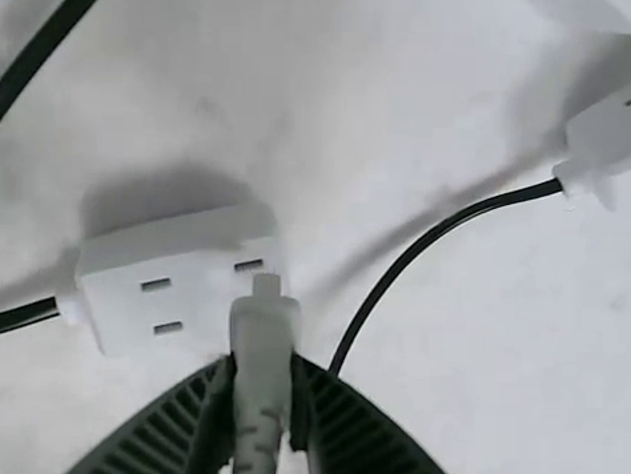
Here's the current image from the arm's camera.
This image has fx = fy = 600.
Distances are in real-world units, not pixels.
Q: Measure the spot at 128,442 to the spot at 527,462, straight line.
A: around 19.1 centimetres
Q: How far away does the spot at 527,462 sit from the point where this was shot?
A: around 23.9 centimetres
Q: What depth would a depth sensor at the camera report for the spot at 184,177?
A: around 15.9 centimetres
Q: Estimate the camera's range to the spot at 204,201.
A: around 16.3 centimetres
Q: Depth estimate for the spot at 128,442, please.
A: around 9.4 centimetres
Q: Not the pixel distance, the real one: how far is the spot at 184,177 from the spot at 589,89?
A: around 11.6 centimetres
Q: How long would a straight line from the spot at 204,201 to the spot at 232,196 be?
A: around 0.8 centimetres
